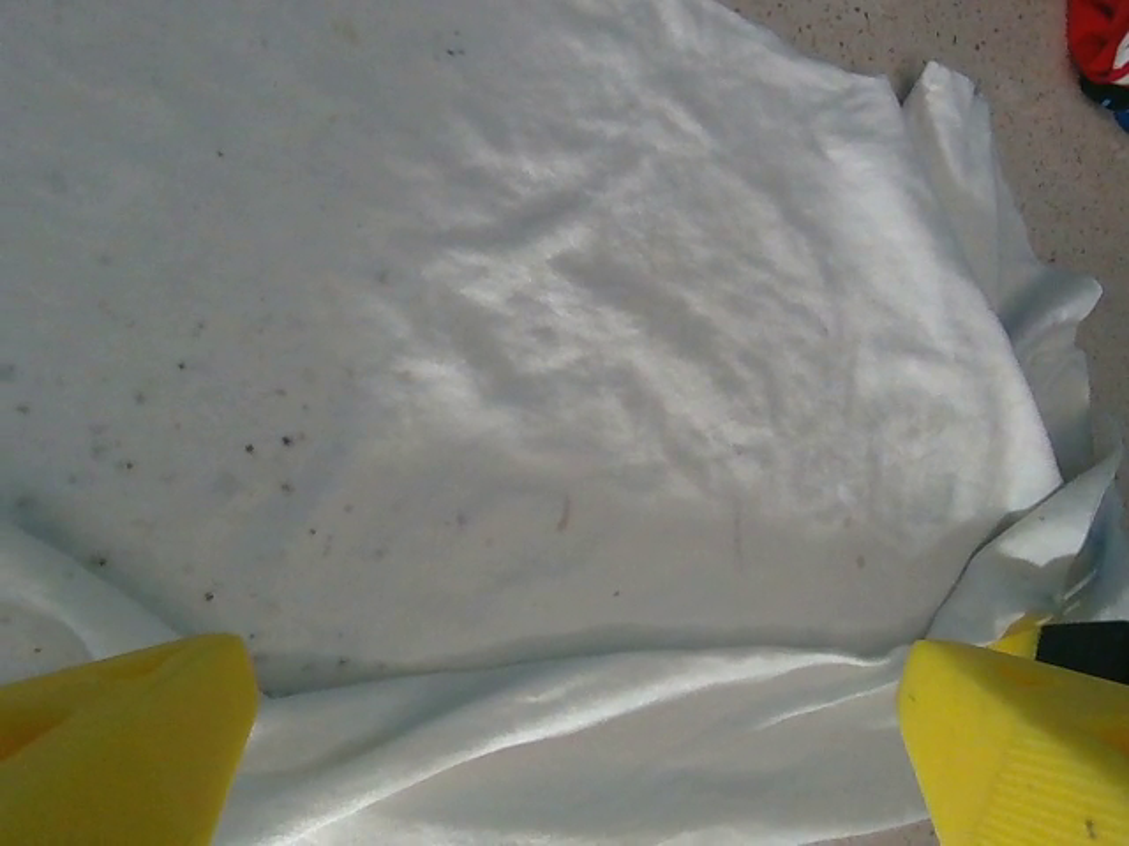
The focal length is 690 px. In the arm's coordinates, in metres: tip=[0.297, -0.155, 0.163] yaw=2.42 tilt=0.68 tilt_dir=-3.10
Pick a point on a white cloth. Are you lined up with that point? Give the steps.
White cloth: pixel (535, 362)
Spot straight below the gripper: (341, 517)
Error right in the image ≈ 0.069 m
Error up in the image ≈ 0.053 m
Image right, in the arm's axes = (cos(yaw), sin(yaw)) = (cos(2.42), sin(2.42)) = (-0.751, 0.661)
Image up, in the arm's axes = (-sin(yaw), cos(yaw)) = (-0.661, -0.751)
Move = error right · image right + error up · image up = 0.069 · (-0.751, 0.661) + 0.053 · (-0.661, -0.751) = (-0.087, 0.006) m
Target = tip + move = (0.297, -0.155) + (-0.087, 0.006) = (0.210, -0.149) m
Length of the move = √((-0.087)² + 0.006²) = 0.087 m
Lined up (within 0.02 m)? 0.087 ≥ 0.02, so no
